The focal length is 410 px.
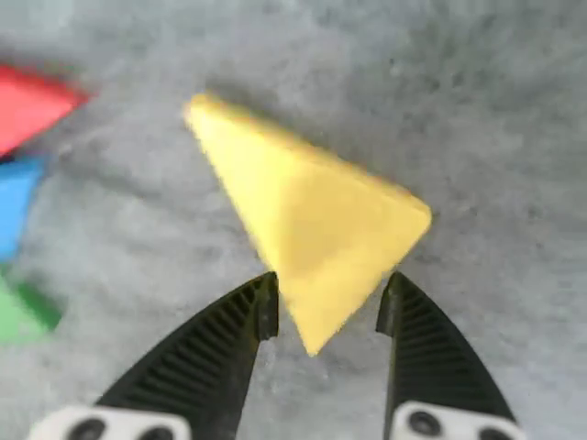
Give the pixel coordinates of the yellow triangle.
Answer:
(303, 221)

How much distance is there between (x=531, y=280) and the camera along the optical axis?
13.4 cm

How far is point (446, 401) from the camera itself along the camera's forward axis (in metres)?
0.080

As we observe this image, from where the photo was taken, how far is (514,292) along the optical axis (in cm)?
13.8

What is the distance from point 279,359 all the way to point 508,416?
10.7 centimetres

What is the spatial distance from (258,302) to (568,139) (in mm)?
91

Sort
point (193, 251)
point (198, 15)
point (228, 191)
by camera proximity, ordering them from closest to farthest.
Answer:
point (198, 15) → point (228, 191) → point (193, 251)

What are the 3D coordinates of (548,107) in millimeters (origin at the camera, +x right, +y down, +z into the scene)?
(61, -28, 102)

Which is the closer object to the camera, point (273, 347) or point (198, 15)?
point (198, 15)

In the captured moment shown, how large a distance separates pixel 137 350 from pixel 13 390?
3.29 inches

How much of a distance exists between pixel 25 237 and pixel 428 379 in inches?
5.45

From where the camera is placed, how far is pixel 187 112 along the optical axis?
0.110 metres

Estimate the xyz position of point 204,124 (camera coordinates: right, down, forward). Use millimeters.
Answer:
(-25, -24, 105)

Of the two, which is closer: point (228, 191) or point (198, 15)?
point (198, 15)

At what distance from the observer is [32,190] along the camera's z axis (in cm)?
12.2

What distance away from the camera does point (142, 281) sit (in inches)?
5.93

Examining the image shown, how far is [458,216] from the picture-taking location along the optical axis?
12.3cm

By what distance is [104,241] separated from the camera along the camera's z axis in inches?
5.54
